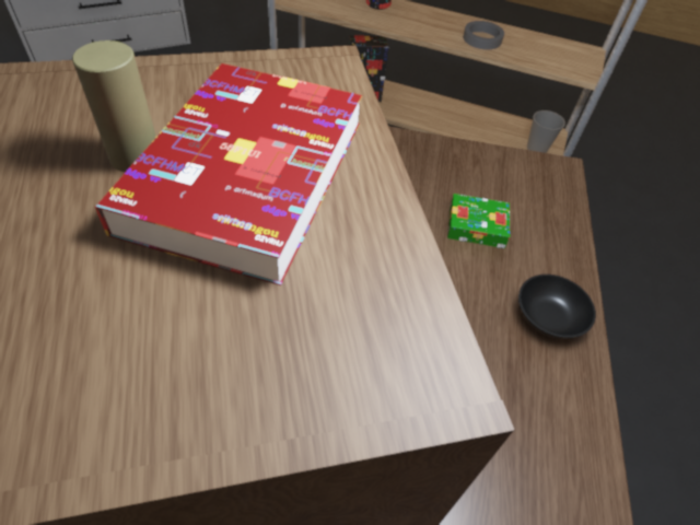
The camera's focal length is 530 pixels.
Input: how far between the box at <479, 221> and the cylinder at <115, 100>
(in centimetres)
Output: Approximately 56.0 cm.
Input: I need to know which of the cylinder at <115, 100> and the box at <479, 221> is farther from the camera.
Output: The box.
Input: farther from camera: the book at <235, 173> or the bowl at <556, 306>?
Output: The bowl.
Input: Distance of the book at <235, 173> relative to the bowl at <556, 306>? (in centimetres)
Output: Approximately 52.6 cm.
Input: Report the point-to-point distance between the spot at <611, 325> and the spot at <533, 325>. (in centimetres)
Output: Approximately 91.5 cm.
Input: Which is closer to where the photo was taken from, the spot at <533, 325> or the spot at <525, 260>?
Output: The spot at <533, 325>.
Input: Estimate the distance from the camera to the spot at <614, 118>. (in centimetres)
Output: Approximately 205.5 cm.
